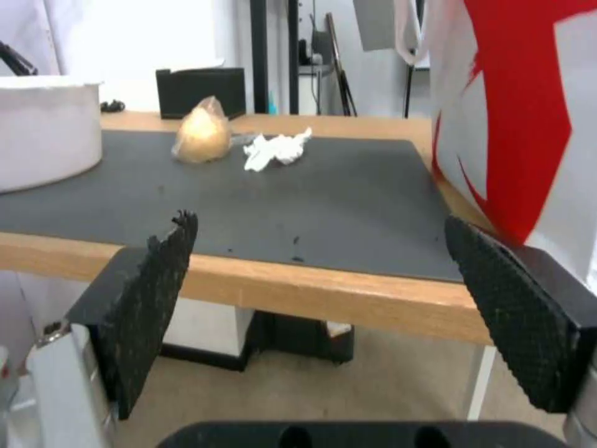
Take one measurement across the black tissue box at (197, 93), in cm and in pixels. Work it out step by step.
True span ≈ 23.2 cm
Edges: (158, 94), (244, 92)
Span in the image = sqrt((244 - 158)^2 + (94 - 92)^2) = 86 px
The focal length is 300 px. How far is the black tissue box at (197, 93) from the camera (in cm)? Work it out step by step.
Depth = focal length * true span / span in the image = 300 * 23.2 / 86 = 80.9 cm
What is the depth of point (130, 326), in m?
0.08
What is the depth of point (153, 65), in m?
0.96
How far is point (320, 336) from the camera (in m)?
1.24
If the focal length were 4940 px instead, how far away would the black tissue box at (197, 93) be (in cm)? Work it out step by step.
Depth = focal length * true span / span in the image = 4940 * 23.2 / 86 = 1332.7 cm
